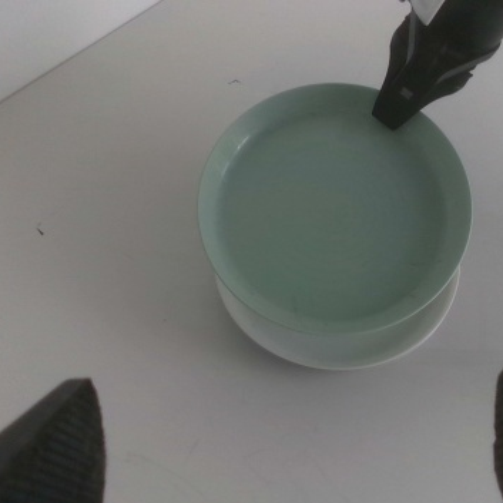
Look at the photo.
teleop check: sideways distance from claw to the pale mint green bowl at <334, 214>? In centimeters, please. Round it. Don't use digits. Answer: Right: three centimetres.
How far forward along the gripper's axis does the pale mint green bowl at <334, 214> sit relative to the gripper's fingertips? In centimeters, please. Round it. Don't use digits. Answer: Thirty-two centimetres.
